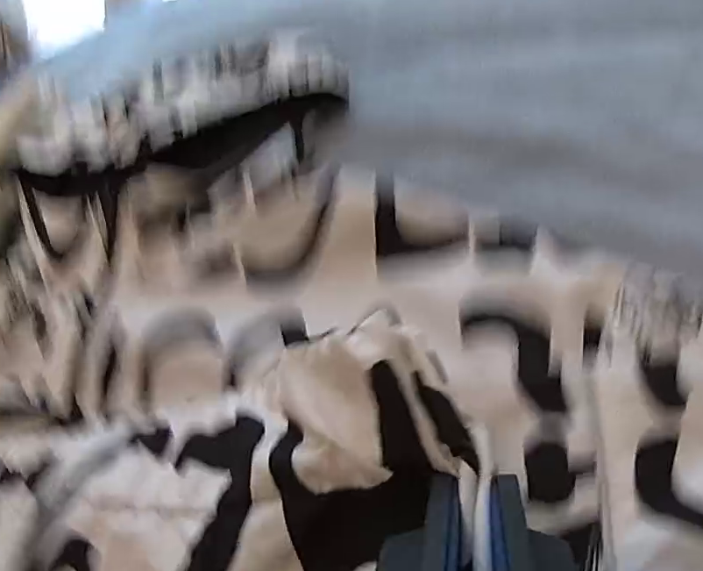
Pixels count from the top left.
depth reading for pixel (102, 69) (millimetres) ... 681
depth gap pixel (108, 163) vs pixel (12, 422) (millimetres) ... 83
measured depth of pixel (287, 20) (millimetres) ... 520
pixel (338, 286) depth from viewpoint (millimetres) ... 242
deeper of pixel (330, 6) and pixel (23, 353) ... pixel (330, 6)
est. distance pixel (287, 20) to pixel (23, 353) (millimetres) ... 409
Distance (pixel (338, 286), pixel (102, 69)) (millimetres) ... 656
